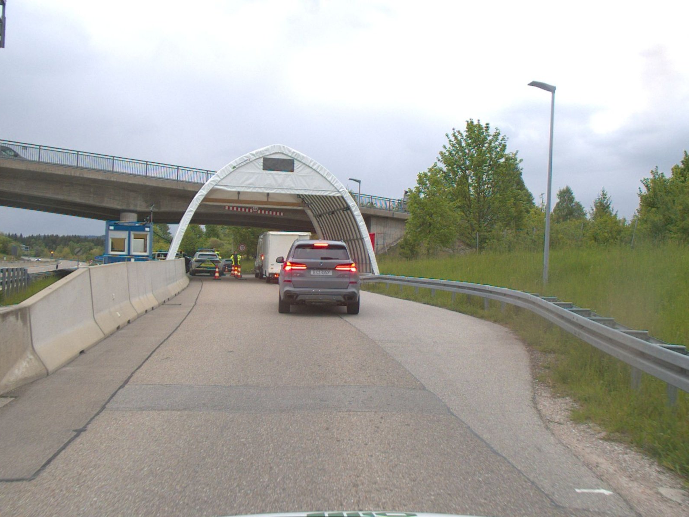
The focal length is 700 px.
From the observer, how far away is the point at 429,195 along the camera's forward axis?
46652mm

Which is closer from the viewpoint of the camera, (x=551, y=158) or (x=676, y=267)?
(x=676, y=267)

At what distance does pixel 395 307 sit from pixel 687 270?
743cm

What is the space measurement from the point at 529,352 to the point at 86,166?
4203 centimetres

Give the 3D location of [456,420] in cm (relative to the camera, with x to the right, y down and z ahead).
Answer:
(106, 146, 664)

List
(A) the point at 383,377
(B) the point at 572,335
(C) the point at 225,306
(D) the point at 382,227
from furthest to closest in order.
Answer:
(D) the point at 382,227 → (C) the point at 225,306 → (B) the point at 572,335 → (A) the point at 383,377

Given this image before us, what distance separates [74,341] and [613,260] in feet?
53.9

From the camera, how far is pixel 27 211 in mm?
56547

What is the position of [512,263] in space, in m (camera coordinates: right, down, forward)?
(6.06, 0.16, 25.35)

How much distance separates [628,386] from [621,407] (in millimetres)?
1248

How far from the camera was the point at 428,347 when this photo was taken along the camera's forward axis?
1140 cm

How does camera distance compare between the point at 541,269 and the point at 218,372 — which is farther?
the point at 541,269

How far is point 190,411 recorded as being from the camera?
672 cm

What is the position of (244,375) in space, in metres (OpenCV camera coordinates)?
(-1.22, 1.38, 8.52)

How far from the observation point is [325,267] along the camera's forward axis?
52.4 ft

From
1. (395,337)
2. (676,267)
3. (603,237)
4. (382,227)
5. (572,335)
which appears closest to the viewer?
(572,335)

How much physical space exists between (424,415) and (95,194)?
1840 inches

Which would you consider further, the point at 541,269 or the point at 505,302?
the point at 541,269

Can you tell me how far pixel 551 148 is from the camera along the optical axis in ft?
68.8

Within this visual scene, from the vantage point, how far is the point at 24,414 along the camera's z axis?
253 inches

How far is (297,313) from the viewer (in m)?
17.2

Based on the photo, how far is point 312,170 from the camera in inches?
1403

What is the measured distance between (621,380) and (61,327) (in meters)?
7.16
